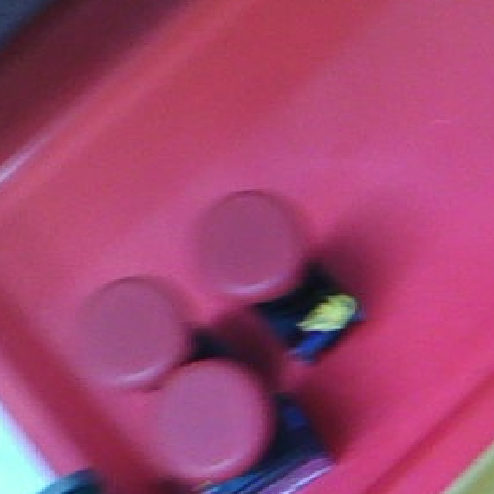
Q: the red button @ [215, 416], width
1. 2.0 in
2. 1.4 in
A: 2
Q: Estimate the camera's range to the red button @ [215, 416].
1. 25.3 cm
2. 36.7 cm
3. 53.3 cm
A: 1
